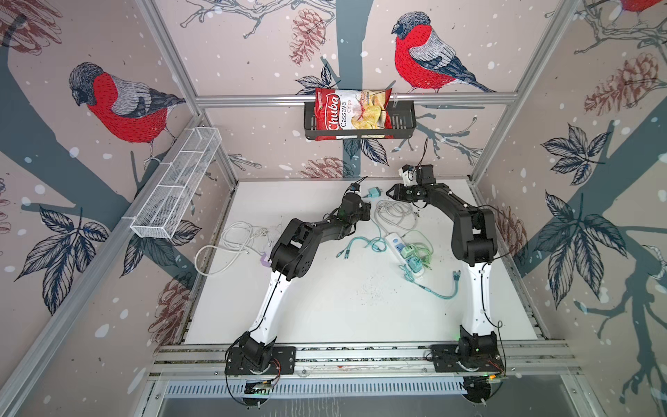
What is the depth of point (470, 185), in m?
1.273
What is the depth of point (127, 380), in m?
0.672
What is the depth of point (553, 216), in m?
0.808
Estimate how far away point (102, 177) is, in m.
0.608
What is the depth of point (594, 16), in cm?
68.2
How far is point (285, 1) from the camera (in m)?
0.777
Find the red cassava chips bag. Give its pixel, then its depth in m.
(335, 109), 0.908 m
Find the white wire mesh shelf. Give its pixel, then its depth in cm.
(178, 180), 81.1 cm
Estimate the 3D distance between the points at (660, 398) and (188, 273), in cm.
132.0
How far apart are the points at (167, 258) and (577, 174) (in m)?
1.271
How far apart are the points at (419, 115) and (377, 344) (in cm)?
86.8
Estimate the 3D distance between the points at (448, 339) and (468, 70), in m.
0.927
